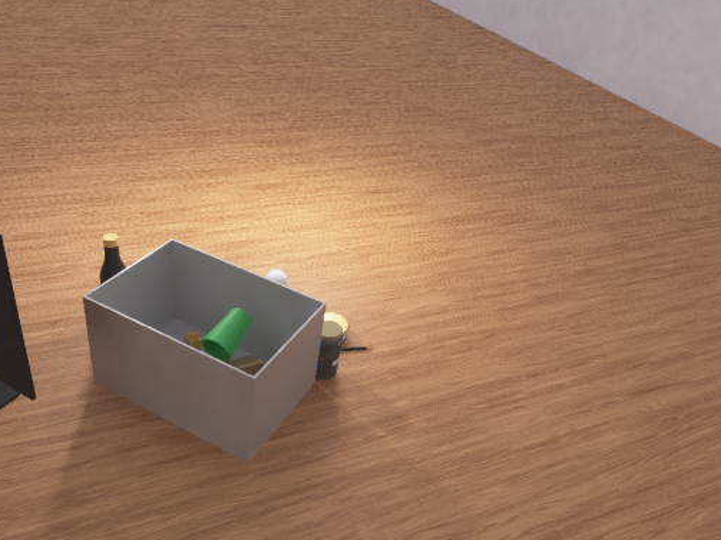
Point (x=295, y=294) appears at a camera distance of 128.9 centimeters.
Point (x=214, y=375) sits 111.0 centimeters from the camera.
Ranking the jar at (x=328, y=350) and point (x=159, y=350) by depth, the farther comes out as the jar at (x=328, y=350).
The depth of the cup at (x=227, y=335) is 124.8 centimeters.
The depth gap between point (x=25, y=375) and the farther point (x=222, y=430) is 15.6 centimeters.
